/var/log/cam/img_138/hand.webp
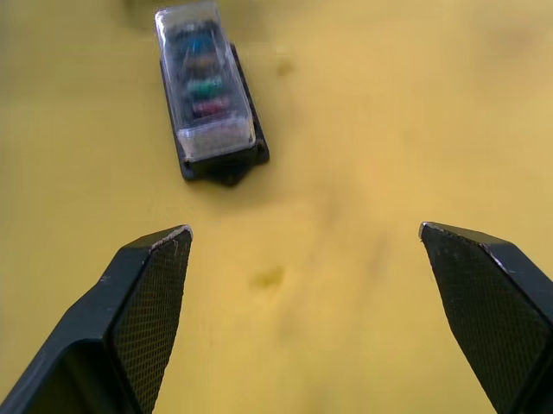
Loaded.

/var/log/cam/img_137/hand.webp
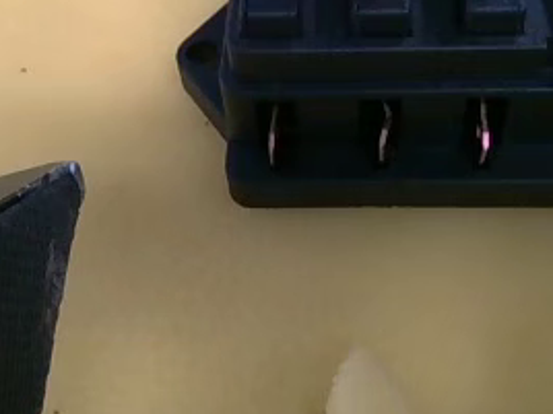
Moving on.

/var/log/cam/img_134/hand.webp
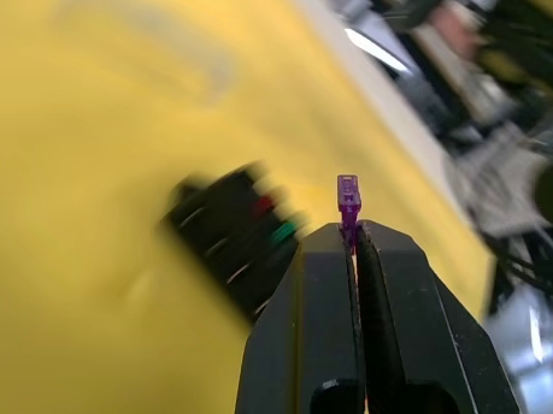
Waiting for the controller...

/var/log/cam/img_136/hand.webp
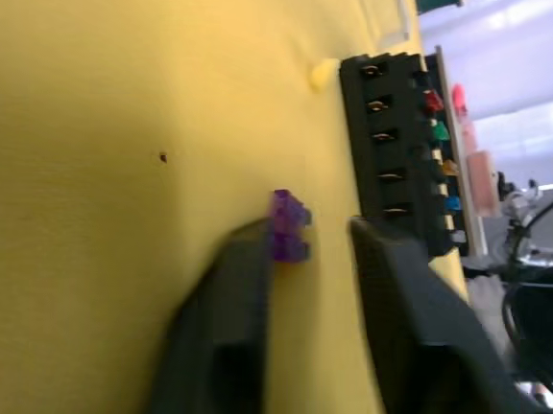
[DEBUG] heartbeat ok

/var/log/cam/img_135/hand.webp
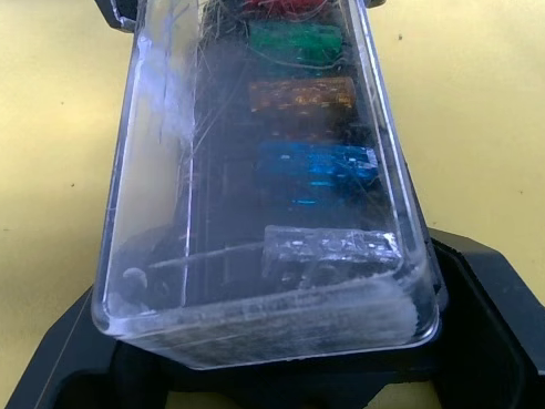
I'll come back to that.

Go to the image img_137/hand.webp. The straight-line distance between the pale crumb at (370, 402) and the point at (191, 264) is 33 millimetres.
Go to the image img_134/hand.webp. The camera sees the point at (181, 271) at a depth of 181 millimetres.
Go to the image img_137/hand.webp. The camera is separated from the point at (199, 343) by 117 millimetres.
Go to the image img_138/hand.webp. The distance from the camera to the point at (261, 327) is 157 millimetres.
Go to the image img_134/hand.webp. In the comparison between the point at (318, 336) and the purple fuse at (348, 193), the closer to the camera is the point at (318, 336).
